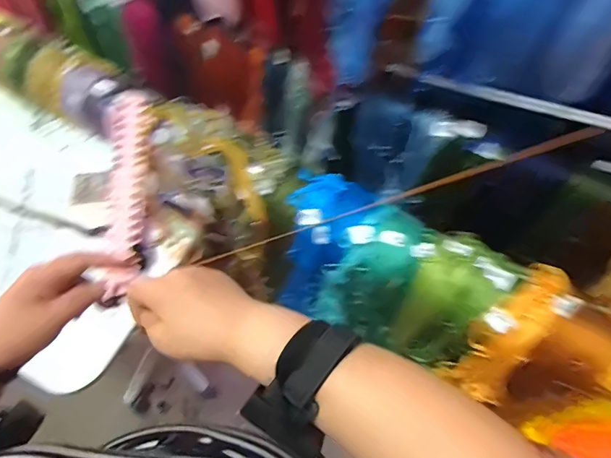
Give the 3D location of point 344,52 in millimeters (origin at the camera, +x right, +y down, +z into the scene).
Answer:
(46, -213, 496)

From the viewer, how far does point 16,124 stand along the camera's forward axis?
0.74 meters

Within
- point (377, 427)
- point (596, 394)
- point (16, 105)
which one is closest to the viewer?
point (377, 427)

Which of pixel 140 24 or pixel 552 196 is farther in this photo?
pixel 140 24

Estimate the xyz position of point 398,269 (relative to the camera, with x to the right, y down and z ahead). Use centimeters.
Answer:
(10.6, 4.7, 48.5)

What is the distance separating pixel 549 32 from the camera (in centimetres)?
39.1

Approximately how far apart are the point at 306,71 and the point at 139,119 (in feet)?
0.86

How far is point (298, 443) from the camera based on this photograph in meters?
0.32

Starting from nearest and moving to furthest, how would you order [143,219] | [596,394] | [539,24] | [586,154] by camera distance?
[539,24]
[596,394]
[586,154]
[143,219]

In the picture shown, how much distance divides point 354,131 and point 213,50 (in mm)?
269

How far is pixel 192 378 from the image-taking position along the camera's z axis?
1.44 metres

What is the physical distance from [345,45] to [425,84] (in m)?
0.10

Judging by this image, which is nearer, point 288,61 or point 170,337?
point 170,337

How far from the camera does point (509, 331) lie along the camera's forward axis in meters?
0.45

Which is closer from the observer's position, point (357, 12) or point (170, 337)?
point (170, 337)

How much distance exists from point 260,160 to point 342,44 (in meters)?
0.18

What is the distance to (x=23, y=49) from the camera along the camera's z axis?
0.69 meters

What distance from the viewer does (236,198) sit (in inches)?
21.72

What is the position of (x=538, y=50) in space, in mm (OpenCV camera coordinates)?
(218, -169, 406)

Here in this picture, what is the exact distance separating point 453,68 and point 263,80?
0.947ft

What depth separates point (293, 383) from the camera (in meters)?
0.29

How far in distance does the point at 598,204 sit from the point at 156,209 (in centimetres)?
58.7

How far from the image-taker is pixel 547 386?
1.562ft
